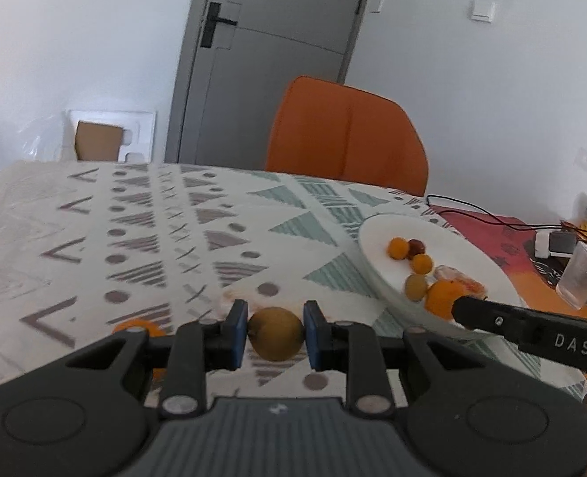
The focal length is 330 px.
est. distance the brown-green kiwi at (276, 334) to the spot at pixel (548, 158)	0.967 metres
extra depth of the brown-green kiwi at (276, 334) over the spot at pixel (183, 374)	0.055 metres
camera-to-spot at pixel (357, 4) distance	1.422 metres
